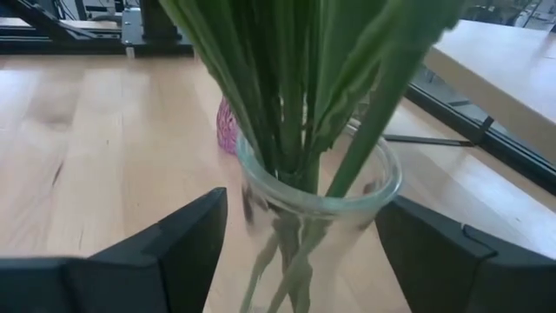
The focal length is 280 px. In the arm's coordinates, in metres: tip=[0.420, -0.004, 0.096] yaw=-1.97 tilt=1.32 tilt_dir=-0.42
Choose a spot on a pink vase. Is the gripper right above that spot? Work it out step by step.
Pink vase: pixel (227, 126)
Spot straight below the gripper: below the image
Offset right in the image ≈ -0.055 m
Offset up in the image ≈ 0.171 m
Image right, in the arm's axes = (cos(yaw), sin(yaw)) = (cos(-1.97), sin(-1.97)) = (-0.389, -0.921)
Image up, in the arm's axes = (-sin(yaw), cos(yaw)) = (0.921, -0.389)
Move = offset right · image right + offset up · image up = -0.055 · (-0.389, -0.921) + 0.171 · (0.921, -0.389) = (0.179, -0.016) m
Target = tip + move = (0.420, -0.004) + (0.179, -0.016) = (0.599, -0.020) m
Length of the move = √(0.179² + (-0.016)²) = 0.180 m
Lined up (within 0.02 m)? 0.180 ≥ 0.02, so no
